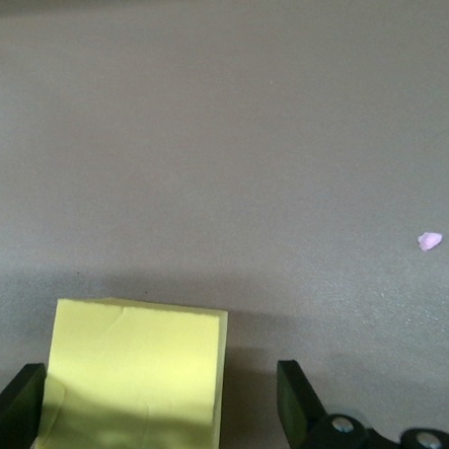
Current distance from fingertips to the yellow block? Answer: 30 mm
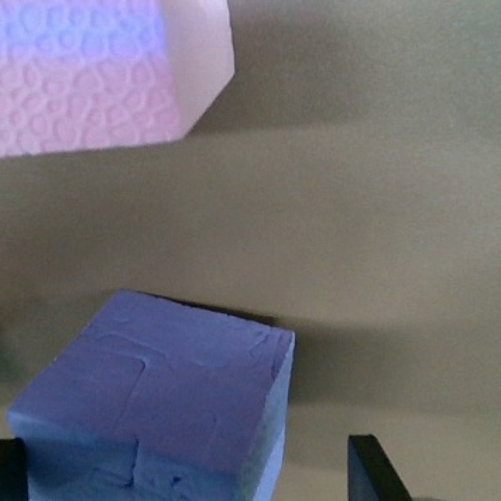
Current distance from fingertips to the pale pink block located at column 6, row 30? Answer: 124 mm
